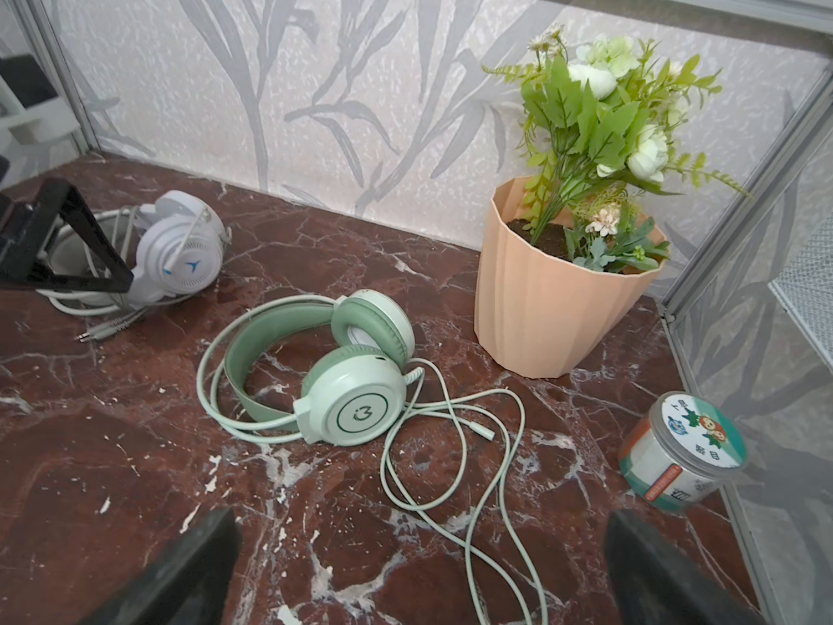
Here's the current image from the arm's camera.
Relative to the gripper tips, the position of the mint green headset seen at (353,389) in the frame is higher.
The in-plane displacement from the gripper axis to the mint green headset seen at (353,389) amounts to 5 centimetres left and 12 centimetres down.
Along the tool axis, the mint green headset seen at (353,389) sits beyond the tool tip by 21 centimetres.
